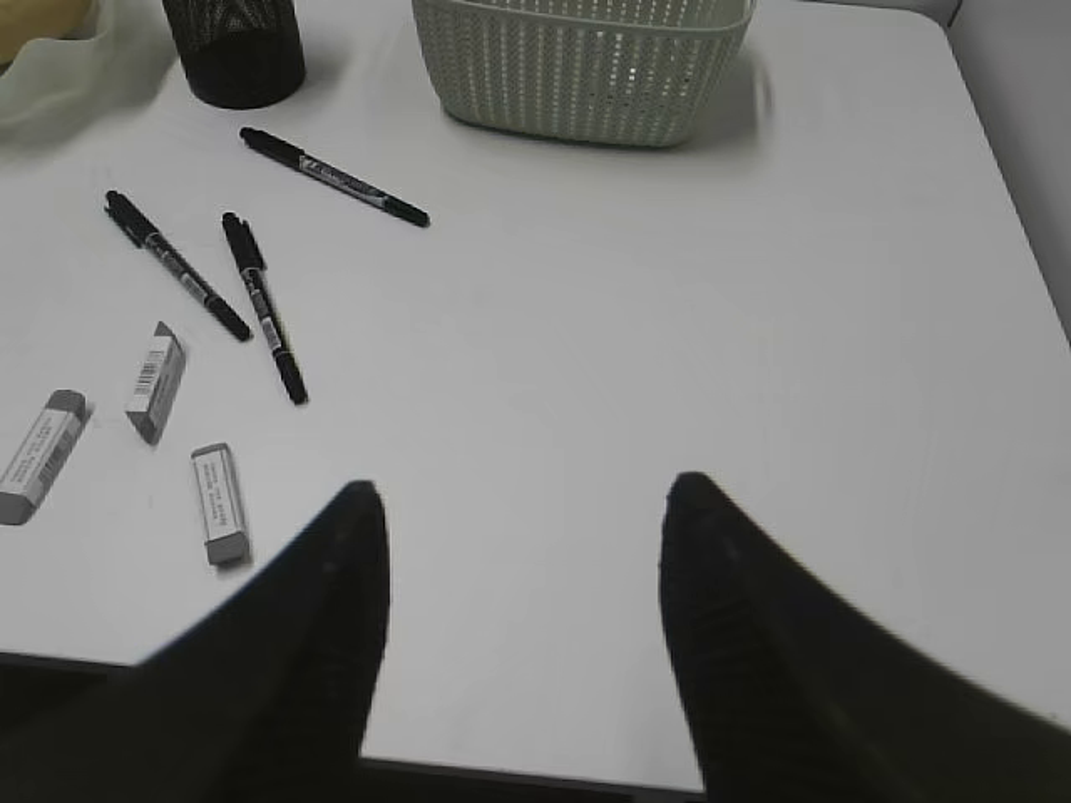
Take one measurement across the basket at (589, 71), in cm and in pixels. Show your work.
Physical span ≈ 17.5 cm
Edge pixels: (429, 73), (722, 73)
Span in pixels = 722 - 429 = 293 px
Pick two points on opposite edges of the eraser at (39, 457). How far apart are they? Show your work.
Physical span ≈ 1.8 cm
Edge pixels: (22, 447), (59, 469)
Span in pixels = √((59 - 22)² + (469 - 447)²) = 43 px
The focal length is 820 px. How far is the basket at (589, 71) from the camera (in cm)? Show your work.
Depth = focal length × physical span / span in pixels = 820 × 17.5 / 293 = 49.0 cm
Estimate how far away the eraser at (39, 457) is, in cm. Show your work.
Depth = focal length × physical span / span in pixels = 820 × 1.8 / 43 = 34.3 cm
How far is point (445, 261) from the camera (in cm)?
45.8
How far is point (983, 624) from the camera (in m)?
0.347
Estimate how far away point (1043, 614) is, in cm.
35.0
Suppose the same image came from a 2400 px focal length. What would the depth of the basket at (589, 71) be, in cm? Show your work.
Depth = focal length × physical span / span in pixels = 2400 × 17.5 / 293 = 143.3 cm
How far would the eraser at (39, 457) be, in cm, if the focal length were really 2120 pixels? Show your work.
Depth = focal length × physical span / span in pixels = 2120 × 1.8 / 43 = 88.7 cm
